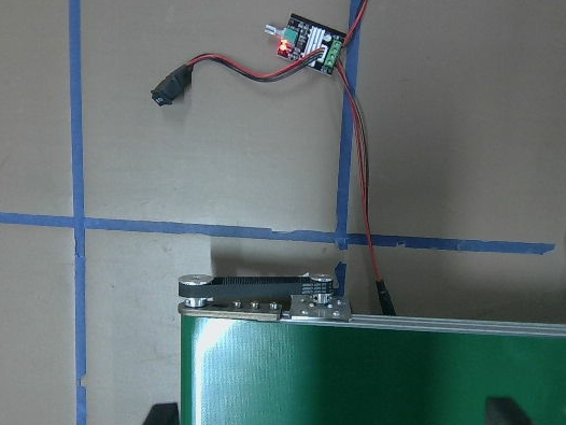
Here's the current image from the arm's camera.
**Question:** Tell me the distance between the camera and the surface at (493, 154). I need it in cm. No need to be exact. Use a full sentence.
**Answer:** Judging by eye, the surface at (493, 154) is 43 cm from the camera.

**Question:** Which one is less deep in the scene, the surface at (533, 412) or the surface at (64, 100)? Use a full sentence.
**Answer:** In the depth comparison of the surface at (533, 412) and the surface at (64, 100), the closer one is the surface at (533, 412).

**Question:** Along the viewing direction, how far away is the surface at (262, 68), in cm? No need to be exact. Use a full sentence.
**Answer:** The camera sees the surface at (262, 68) at a depth of 43 cm.

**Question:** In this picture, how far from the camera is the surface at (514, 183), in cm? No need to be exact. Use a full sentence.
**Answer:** In this image, the depth of the surface at (514, 183) is roughly 43 cm.

